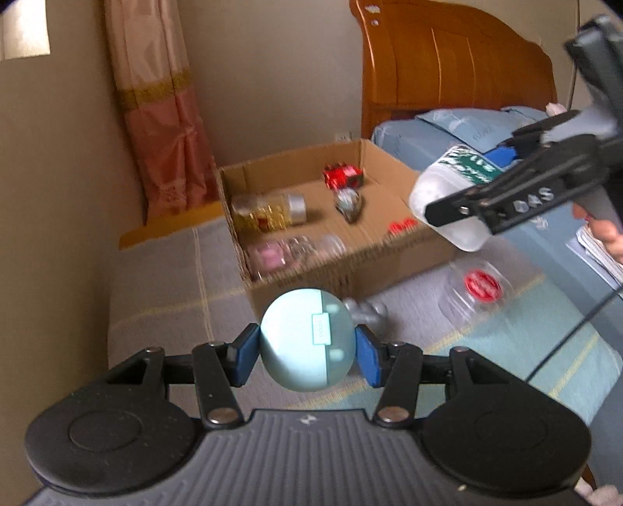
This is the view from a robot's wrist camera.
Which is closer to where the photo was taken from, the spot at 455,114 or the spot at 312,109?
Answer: Going with the spot at 455,114.
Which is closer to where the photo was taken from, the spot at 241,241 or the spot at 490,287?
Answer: Going with the spot at 490,287.
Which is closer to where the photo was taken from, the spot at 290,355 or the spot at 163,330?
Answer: Going with the spot at 290,355.
